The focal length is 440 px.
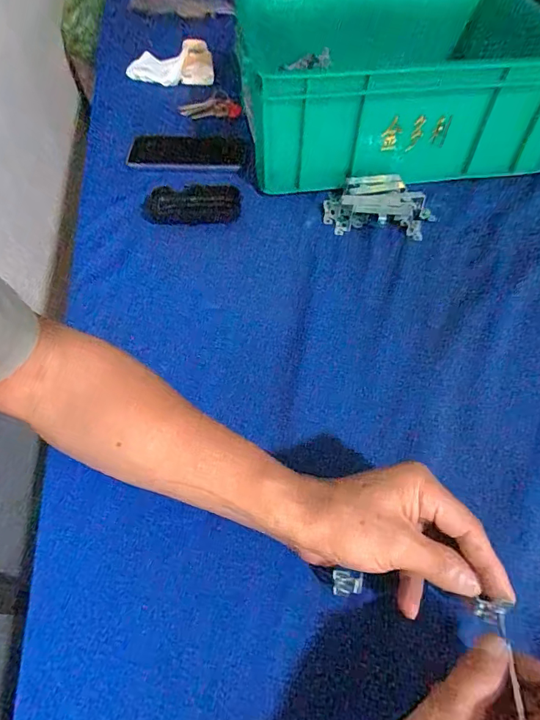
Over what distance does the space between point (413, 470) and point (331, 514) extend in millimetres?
61

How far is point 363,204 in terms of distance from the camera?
524 millimetres

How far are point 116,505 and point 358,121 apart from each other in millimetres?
489

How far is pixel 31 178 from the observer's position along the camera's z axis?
1.211m

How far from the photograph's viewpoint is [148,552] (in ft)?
1.093

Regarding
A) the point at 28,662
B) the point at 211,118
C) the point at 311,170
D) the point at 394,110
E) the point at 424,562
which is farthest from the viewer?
the point at 211,118

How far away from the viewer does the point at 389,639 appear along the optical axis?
0.956ft

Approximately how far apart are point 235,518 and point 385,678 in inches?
5.46

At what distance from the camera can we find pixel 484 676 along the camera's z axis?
232 mm

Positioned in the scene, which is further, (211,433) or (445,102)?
(445,102)

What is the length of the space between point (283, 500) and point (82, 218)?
0.514m

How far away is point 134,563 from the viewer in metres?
0.330

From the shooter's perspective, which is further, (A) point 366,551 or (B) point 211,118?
(B) point 211,118

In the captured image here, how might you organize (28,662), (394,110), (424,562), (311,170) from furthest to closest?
1. (311,170)
2. (394,110)
3. (28,662)
4. (424,562)

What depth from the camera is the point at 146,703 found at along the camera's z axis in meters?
0.293

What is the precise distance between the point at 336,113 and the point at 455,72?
13.0 centimetres

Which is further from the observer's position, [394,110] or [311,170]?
[311,170]

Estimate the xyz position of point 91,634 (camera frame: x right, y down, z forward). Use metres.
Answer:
(-0.127, 0.195, 0.311)

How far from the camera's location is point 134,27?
42.20 inches

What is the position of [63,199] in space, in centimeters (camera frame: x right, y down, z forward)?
(-56.6, -44.0, 119.8)

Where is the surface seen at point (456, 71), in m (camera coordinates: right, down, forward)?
(0.200, -0.310, 0.470)

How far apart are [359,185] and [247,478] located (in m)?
0.409

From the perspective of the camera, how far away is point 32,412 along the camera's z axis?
32.5cm
